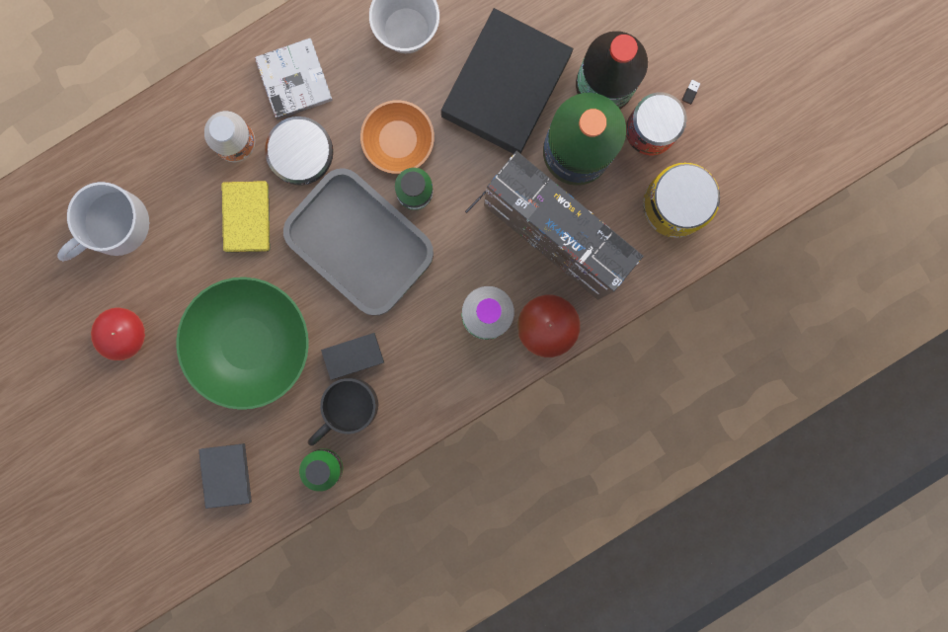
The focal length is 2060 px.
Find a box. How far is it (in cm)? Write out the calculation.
Location: (225, 476)
Edge pixels: (221, 447), (228, 504)
Size in pixels = sqrt((228 - 221)^2 + (504 - 447)^2) = 57 px
True size: about 7.3 cm
Distance from the camera = focal length * true size / size in pixels = 2060 * 7.3 / 57 = 263.8 cm
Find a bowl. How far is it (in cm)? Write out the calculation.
Location: (397, 136)
Edge pixels: (363, 147), (430, 125)
Size in pixels = sqrt((430 - 363)^2 + (147 - 125)^2) = 71 px
True size: about 9.1 cm
Distance from the camera = focal length * true size / size in pixels = 2060 * 9.1 / 71 = 264.0 cm
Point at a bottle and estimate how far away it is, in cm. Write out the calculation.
Location: (229, 136)
Edge pixels: (215, 151), (244, 122)
Size in pixels = sqrt((244 - 215)^2 + (151 - 122)^2) = 41 px
True size: about 5.1 cm
Distance from the camera = focal length * true size / size in pixels = 2060 * 5.1 / 41 = 256.2 cm
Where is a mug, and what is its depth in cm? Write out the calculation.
Location: (347, 408)
Edge pixels: (331, 384), (346, 433)
Size in pixels = sqrt((346 - 331)^2 + (433 - 384)^2) = 51 px
True size: about 6.6 cm
Distance from the camera = focal length * true size / size in pixels = 2060 * 6.6 / 51 = 266.6 cm
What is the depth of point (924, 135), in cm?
264.5
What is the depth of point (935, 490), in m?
3.38
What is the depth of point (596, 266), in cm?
235.7
